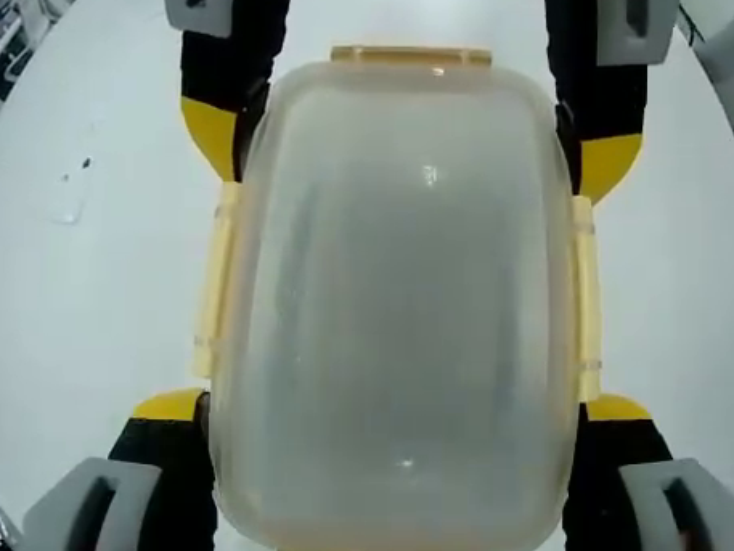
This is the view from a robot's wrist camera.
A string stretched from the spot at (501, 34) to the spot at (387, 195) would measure seventeen centimetres.
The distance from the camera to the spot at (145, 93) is twenty-two centimetres.
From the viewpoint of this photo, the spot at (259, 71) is eight centimetres away.
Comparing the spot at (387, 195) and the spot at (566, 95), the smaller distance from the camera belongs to the spot at (566, 95).
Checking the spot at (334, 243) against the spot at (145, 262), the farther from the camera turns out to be the spot at (145, 262).
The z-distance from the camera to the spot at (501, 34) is nineteen centimetres.
